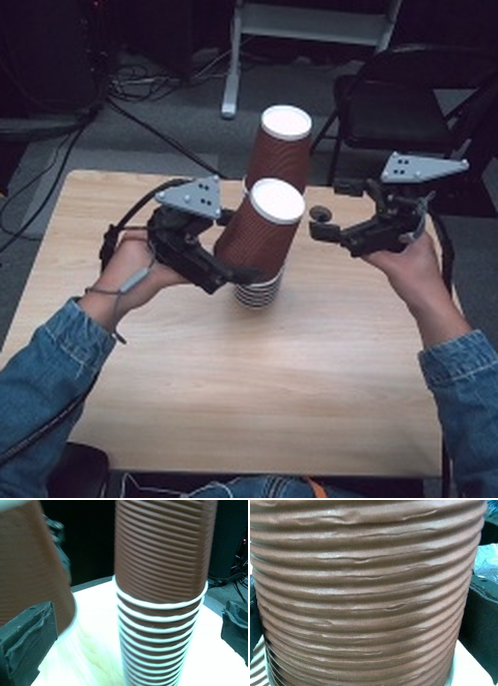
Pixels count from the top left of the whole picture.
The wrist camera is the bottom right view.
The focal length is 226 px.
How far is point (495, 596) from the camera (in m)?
0.079
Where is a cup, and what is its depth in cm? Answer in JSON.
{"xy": [366, 570], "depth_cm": 5.4}
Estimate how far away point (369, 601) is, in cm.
5.7
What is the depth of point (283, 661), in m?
0.075
